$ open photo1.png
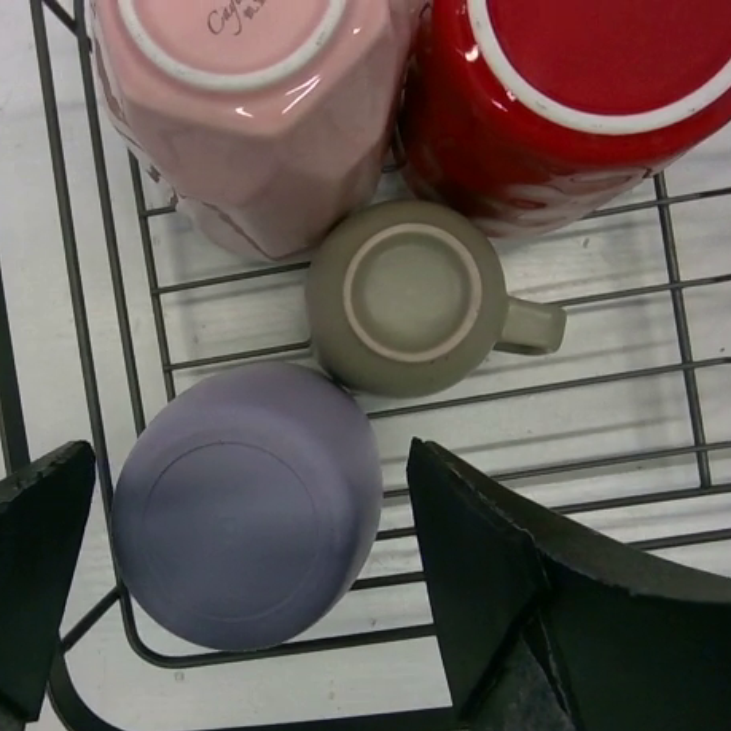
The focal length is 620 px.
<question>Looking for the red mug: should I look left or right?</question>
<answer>right</answer>
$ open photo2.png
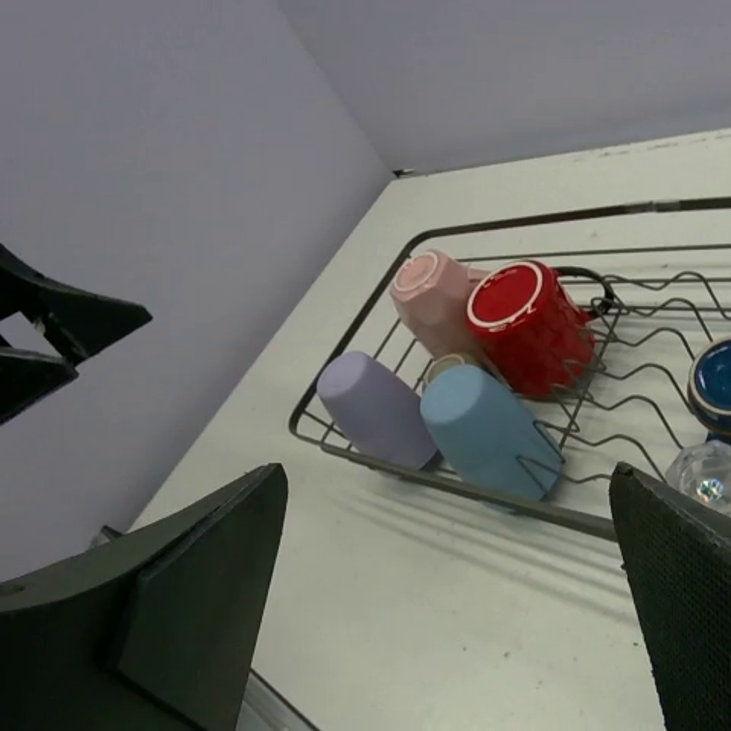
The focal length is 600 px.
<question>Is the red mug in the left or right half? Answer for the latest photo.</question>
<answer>right</answer>
